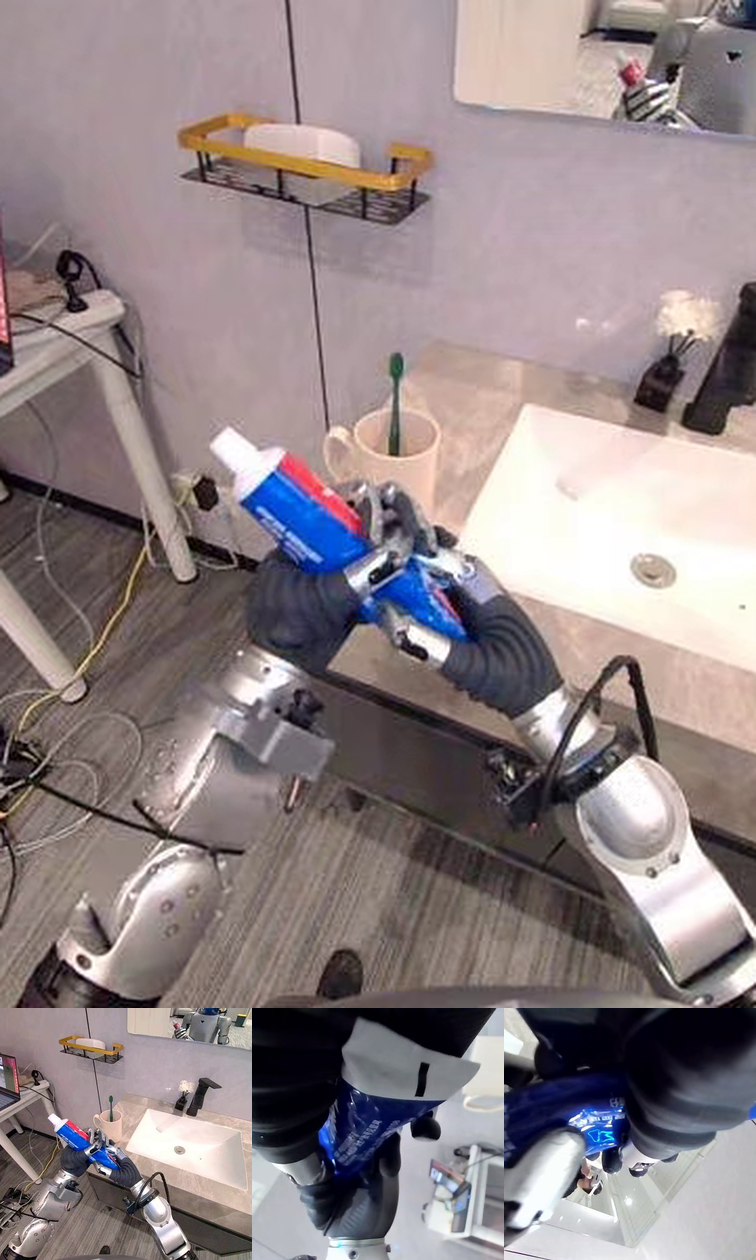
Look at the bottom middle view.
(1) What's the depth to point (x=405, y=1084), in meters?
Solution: ~0.072 meters.
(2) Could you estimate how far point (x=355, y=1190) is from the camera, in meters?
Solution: ~0.167 meters.
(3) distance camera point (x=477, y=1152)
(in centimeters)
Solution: ~91.2 centimeters.
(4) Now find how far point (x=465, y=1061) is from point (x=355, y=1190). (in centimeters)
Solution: ~14.7 centimeters.
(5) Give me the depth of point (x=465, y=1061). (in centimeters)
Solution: ~7.8 centimeters.
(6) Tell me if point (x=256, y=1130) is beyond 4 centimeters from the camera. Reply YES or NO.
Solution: YES.
